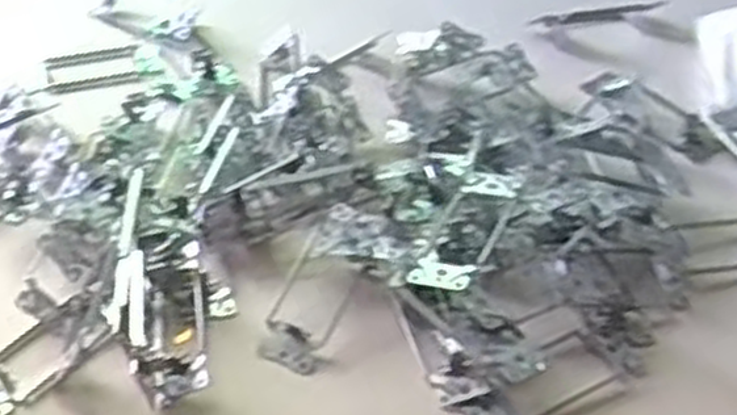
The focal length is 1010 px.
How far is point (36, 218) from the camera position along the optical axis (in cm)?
61.8

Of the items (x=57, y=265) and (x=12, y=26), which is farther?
(x=12, y=26)

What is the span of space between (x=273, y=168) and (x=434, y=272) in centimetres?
13.4

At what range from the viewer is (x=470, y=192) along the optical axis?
0.617 meters

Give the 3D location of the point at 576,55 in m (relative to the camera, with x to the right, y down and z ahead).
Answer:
(0.154, -0.113, 0.781)

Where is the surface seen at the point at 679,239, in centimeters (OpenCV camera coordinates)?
(17.7, 1.9, 60.6)

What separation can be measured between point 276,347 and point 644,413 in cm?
19.5

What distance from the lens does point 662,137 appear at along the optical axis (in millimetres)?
699

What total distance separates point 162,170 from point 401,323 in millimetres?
199

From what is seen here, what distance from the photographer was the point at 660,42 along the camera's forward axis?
77.4 centimetres

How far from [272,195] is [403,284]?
0.119m

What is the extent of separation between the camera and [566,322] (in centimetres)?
57.3

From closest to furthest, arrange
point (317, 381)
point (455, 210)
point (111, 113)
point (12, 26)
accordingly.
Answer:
point (317, 381) → point (455, 210) → point (111, 113) → point (12, 26)

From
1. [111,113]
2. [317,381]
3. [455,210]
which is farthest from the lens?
[111,113]

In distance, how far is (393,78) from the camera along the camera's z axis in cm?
73.3

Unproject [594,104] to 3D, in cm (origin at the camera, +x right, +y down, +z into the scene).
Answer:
(15.5, -7.1, 72.5)

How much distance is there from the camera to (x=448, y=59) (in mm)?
729

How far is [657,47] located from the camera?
77.5 cm

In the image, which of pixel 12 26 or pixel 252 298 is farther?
pixel 12 26

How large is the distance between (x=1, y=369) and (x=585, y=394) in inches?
12.26

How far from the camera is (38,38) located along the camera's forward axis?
0.756 meters

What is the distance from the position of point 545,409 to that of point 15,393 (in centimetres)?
27.9

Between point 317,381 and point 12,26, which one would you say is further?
point 12,26
